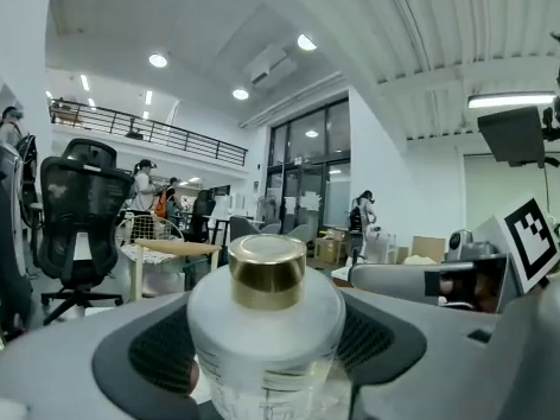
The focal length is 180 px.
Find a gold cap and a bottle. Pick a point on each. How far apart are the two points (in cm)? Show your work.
Gold cap: at (266, 265), depth ≈ 5.5 cm
Bottle: at (266, 322), depth ≈ 5.6 cm
Offset in the image plane ≈ 2.2 cm
Depth offset = 5.6 − 5.5 = 0.1 cm
Distance = √(offset in the image plane² + depth offset²) = √(2.2² + 0.1²) = 2.2 cm
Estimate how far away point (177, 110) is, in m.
5.475
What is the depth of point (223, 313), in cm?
6.0
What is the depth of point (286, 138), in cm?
612.6
